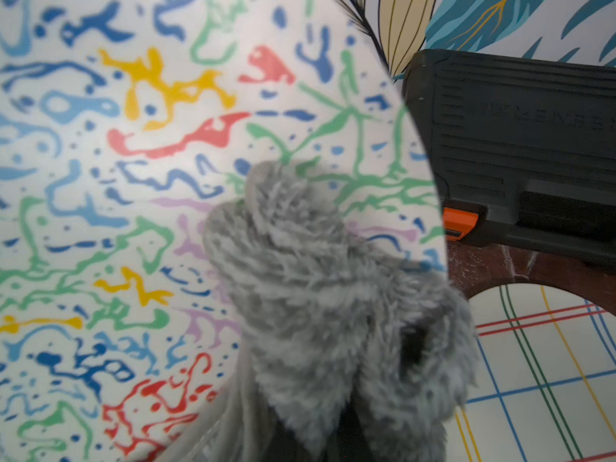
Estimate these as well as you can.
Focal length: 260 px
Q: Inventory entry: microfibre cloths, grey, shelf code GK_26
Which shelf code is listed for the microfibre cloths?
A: The listed shelf code is GK_26.
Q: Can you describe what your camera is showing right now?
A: A fluffy grey cloth is bunched up over a white surface with colourful splatter patterns, next to a dark plastic case and a round white item with coloured crossing lines.
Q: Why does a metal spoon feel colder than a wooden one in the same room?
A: Metal conducts heat away from your hand faster than wood does.
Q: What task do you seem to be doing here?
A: Wiping or handling with a grey cloth
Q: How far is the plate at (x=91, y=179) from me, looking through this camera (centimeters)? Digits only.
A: 8.4
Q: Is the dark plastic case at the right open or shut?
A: Shut
